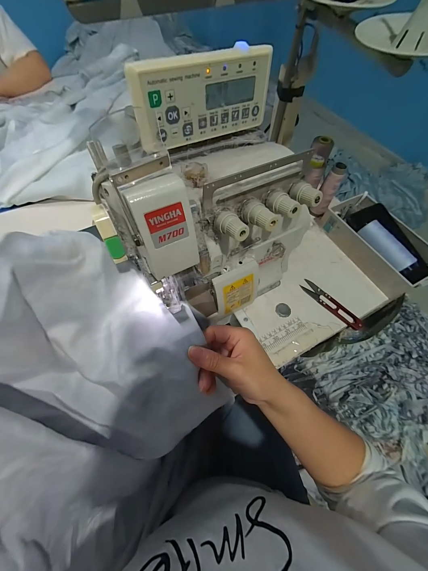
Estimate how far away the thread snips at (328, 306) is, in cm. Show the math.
Edge pixels: (304, 280), (362, 326)
True size ≈ 13.2 cm
Apparent size = √((362 - 304)² + (326 - 280)²) = 74 px
Focal length ≈ 230 px
Depth = focal length × true size / apparent size = 230 × 13.2 / 74 = 41.0 cm
